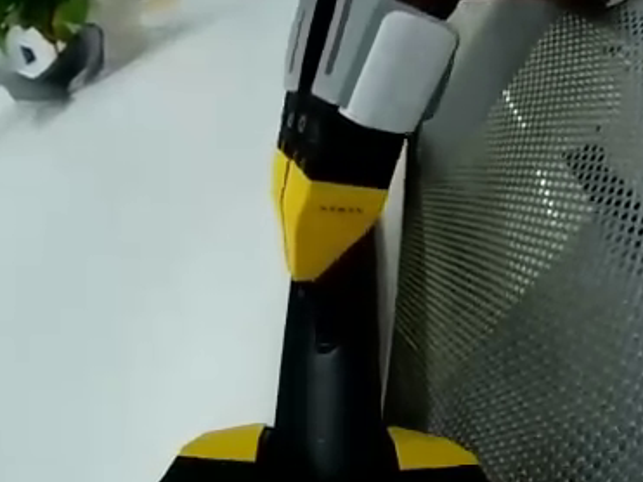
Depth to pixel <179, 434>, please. 124 mm.
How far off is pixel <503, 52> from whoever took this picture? 164 mm.
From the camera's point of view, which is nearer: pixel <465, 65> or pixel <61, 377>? Pixel <61, 377>.
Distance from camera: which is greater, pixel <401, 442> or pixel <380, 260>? Pixel <380, 260>.
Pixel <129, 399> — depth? 134 mm.
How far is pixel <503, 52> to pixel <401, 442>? 192 mm.
